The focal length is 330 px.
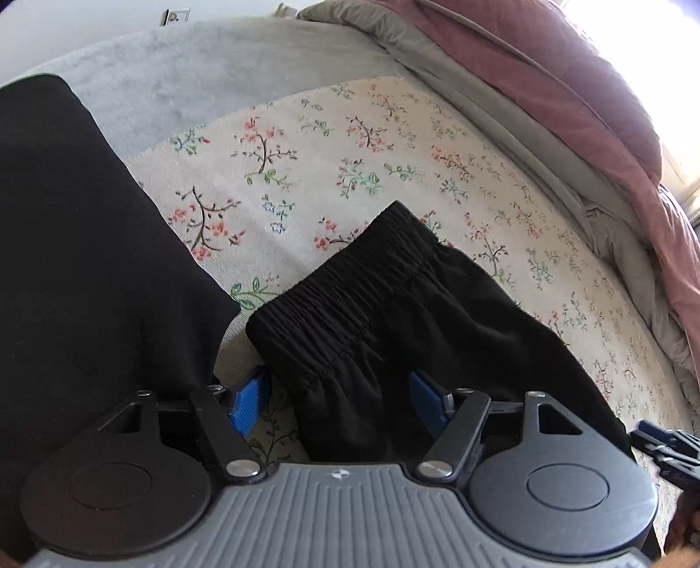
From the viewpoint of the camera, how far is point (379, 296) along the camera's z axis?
16.8 cm

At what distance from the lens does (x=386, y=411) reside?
0.147 metres

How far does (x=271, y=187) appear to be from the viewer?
0.217 metres

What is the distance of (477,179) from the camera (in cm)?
33.6

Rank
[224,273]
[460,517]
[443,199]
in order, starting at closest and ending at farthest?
[460,517] → [224,273] → [443,199]

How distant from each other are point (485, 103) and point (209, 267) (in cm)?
51.7

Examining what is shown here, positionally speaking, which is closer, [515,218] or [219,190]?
[219,190]

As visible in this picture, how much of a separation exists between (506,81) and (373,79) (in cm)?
25.4

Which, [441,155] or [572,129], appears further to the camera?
[572,129]

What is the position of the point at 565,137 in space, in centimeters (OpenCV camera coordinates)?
(36.8, -26.3, 39.0)

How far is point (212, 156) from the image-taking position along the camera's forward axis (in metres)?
0.207

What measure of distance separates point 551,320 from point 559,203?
0.269 metres

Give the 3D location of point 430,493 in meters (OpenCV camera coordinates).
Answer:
(0.017, 0.038, 0.053)

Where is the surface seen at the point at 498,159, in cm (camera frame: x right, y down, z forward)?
(22.8, -20.0, 40.0)

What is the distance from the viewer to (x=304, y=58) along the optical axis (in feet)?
1.065

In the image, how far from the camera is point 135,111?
0.195 m

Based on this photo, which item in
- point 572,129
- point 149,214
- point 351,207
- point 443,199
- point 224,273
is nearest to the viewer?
point 149,214

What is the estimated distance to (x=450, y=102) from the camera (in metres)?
0.469

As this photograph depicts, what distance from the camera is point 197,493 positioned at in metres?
0.050

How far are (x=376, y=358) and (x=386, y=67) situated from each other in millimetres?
483

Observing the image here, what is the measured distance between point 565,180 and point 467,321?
0.445m

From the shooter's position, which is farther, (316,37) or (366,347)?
(316,37)

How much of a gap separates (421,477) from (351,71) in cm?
44.6
